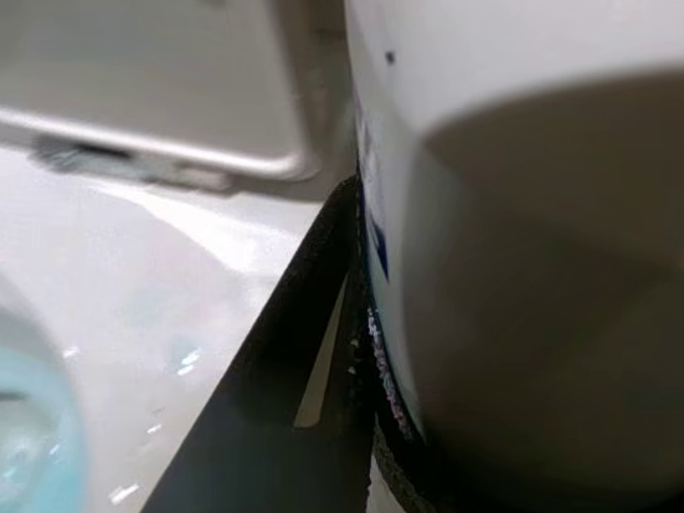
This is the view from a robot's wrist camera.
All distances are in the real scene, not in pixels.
- Report the point-to-point distance between the spot at pixel (164, 206) and the spot at pixel (229, 109).
- 0.08 m
- So how far away from us is the spot at pixel (49, 199) in this picture?
- Roughly 0.41 m from the viewpoint.
- Estimate how far from the lens the spot at pixel (229, 109) is.
- I'd estimate 0.36 m.
- The spot at pixel (47, 270) is how far from the camera?
- Roughly 0.40 m from the viewpoint.
- Along the viewing direction, how far away is the spot at pixel (87, 152)?
- 0.41 m.
- Work out how far the spot at pixel (164, 206) is from the camera's viewpoint.
- It's about 0.42 m away.
- Can you tell how far the spot at pixel (190, 349) is from the camera?
- Maybe 0.40 m.
